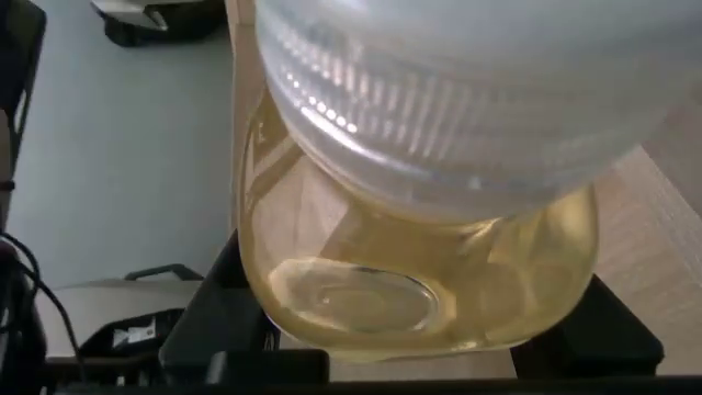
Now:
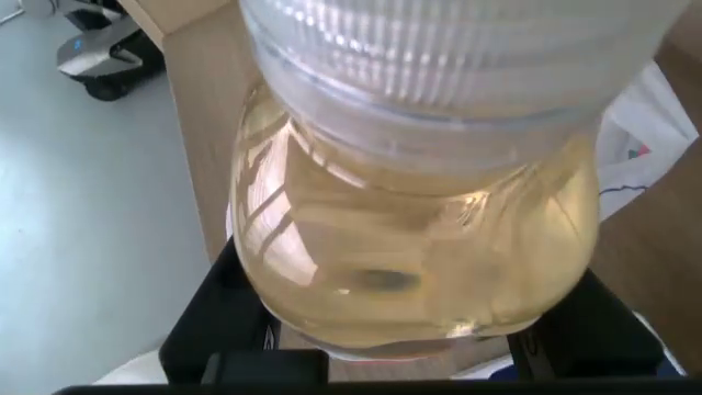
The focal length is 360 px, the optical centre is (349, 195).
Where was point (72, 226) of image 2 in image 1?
[37, 135]
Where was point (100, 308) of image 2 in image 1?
[35, 215]
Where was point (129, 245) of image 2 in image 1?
[89, 171]
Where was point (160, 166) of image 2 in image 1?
[146, 117]
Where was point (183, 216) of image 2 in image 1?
[151, 165]
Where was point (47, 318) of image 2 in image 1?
out of view
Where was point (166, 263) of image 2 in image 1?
[118, 198]
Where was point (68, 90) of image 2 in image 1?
[82, 20]
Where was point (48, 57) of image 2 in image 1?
out of view
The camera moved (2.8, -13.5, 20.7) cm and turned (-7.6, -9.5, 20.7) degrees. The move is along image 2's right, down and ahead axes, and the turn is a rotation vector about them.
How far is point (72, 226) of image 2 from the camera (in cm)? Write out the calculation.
In image 1: (37, 135)
Lens distortion: small
Without the rotation = (37, 135) rotated by (7.6, 9.5, -20.7) degrees = (117, 189)
Disparity in x = 117 − 72 = 45 px
Pixels from centre = 117 − 349 = -232 px
Depth = (focal length × move right − pixels from centre × move ahead) / disparity = (360 × 2.8 − (-232) × 20.7) / 45 = (1008 − (-4802.4)) / 45 = 5810.4 / 45 = 129.1 cm
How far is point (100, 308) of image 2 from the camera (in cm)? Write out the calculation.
In image 1: (35, 215)
Lens distortion: small
Without the rotation = (35, 215) rotated by (7.6, 9.5, -20.7) degrees = (146, 255)
Disparity in y = 255 − 308 = -53 px
Pixels from centre = 255 − 195 = 60 px
Depth = (focal length × move down − pixels from centre × move ahead) / disparity = (360 × (-13.5) − 60 × 20.7) / (-53) = (-4860 − 1242) / (-53) = -6102 / (-53) = 115.1 cm
